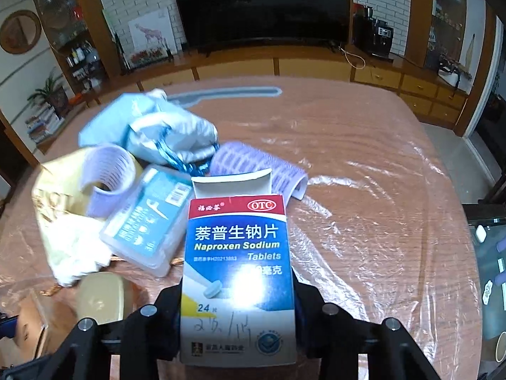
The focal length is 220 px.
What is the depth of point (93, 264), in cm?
14.5
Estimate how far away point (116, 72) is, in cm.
143.6
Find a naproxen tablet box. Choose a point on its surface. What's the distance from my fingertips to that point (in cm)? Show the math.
Where the fingertips would meet: pixel (242, 277), depth ≈ 12.9 cm
Naproxen tablet box: pixel (238, 273), depth ≈ 8.9 cm
Ahead = object depth - fingertip depth = 8.9 - 12.9 = -4.0 cm
Right of the fingertips ≈ -0.2 cm
Down from the fingertips ≈ -1.4 cm
Straight-line distance = √(ahead² + right² + down²) = √((-4.0)² + (-0.2)² + (-1.4)²) = 4.2 cm
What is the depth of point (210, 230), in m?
0.098
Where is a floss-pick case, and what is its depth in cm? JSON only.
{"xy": [144, 233], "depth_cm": 13.9}
